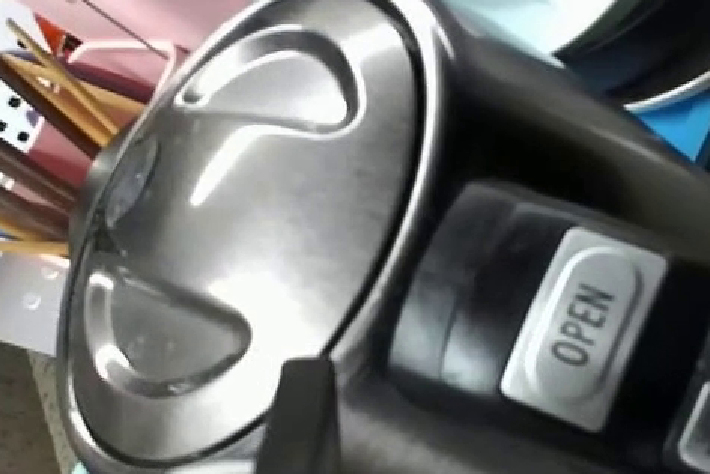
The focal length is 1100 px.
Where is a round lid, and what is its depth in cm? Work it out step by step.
Location: (241, 211)
Endpoints: (104, 449), (373, 3)
Apparent size = √((373 - 104)² + (449 - 3)²) = 521 px
Actual size ≈ 10.1 cm
Depth = focal length × actual size / apparent size = 1100 × 10.1 / 521 = 21.3 cm
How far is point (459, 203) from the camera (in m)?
0.181
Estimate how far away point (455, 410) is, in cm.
17.2
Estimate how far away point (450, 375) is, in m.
0.170
